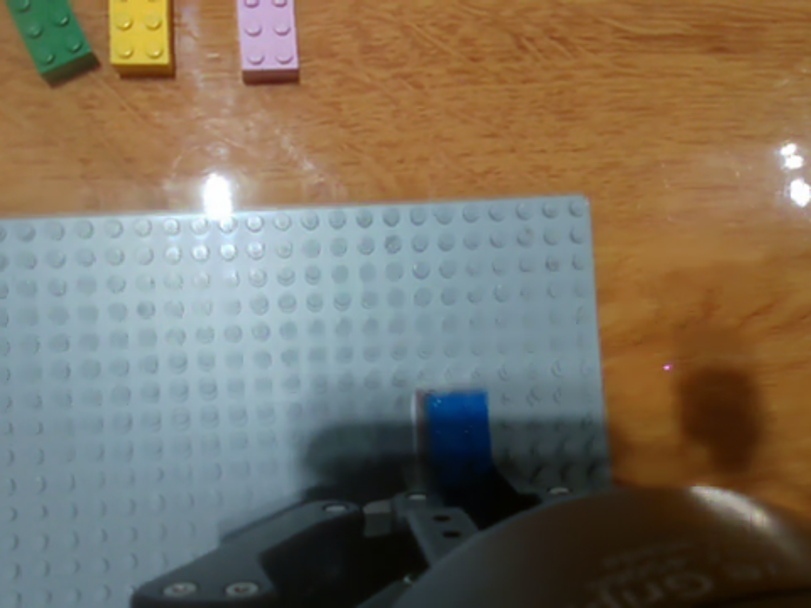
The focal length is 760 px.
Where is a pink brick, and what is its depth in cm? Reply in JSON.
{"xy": [274, 39], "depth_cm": 21.5}
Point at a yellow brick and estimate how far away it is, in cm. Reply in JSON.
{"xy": [142, 44], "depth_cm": 21.3}
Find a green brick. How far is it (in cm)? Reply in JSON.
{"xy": [41, 32], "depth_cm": 21.2}
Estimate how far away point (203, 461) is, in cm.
21.8
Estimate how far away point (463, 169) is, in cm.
22.9
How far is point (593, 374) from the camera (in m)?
0.228
